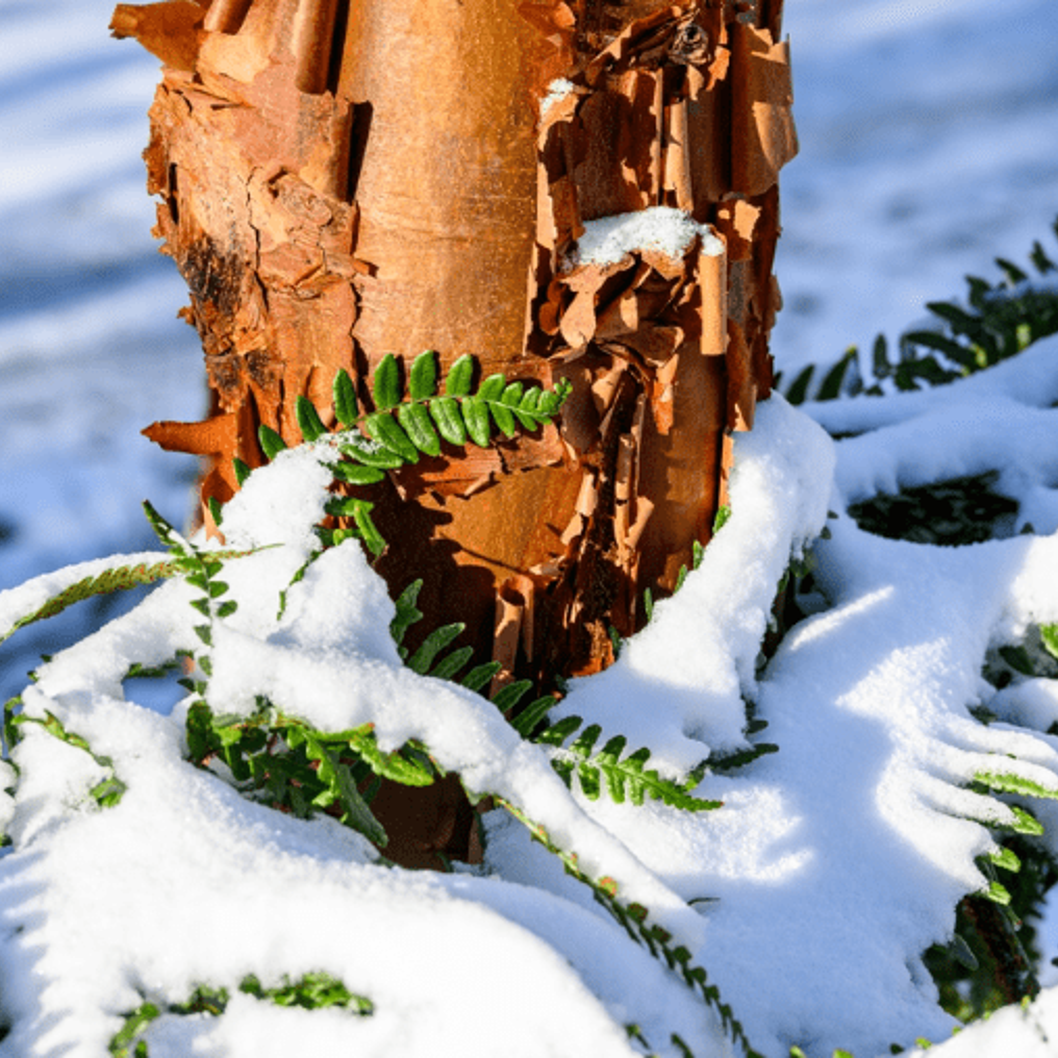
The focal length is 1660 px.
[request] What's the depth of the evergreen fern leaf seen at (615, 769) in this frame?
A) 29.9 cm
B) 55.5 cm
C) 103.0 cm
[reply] B
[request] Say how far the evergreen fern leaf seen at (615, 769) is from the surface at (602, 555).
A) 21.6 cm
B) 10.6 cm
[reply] B
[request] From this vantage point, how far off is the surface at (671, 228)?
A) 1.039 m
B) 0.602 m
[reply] B
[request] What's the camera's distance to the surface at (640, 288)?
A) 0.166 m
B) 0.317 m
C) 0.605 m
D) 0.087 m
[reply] C
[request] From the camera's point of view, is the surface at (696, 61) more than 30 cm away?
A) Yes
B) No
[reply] A
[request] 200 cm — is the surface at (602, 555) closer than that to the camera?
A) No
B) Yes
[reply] B
